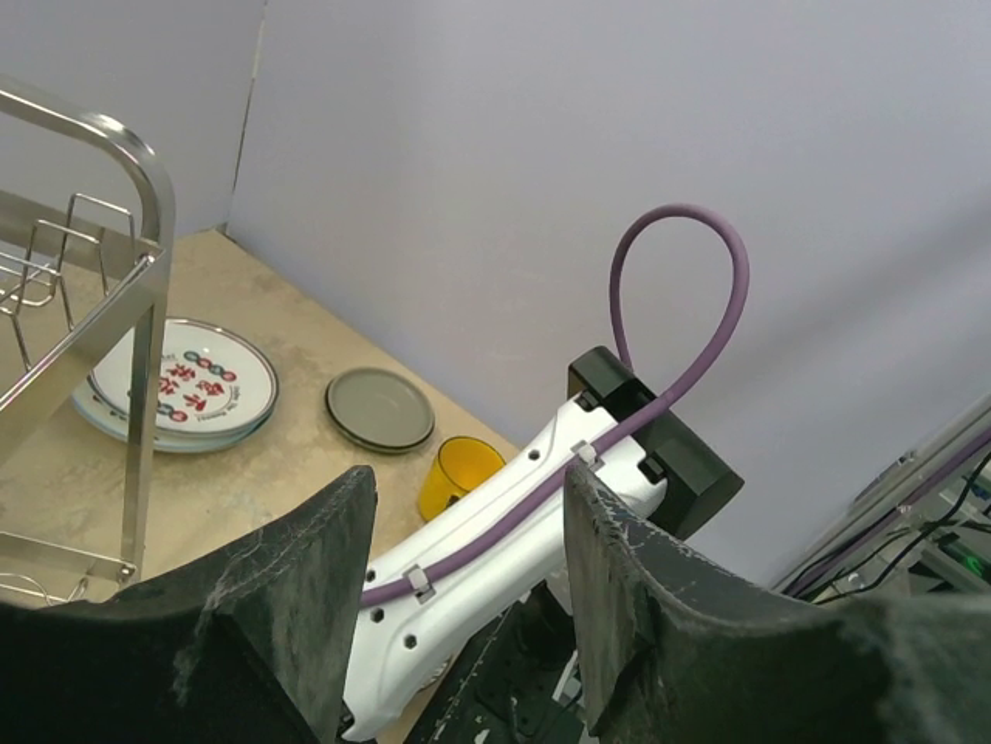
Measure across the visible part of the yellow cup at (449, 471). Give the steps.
True size ≈ 10.0 cm
Opposite edges: (419, 494), (487, 444)
Size in the image = √((487 − 419)² + (494 − 444)²) = 84 px
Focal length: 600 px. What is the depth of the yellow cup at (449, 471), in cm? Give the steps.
Depth = focal length × true size / size in the image = 600 × 10.0 / 84 = 71.4 cm
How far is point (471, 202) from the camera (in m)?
0.809
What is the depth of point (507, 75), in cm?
72.6
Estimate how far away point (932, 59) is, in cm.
54.5
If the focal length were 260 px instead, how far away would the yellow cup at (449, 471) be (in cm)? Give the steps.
Depth = focal length × true size / size in the image = 260 × 10.0 / 84 = 31.0 cm
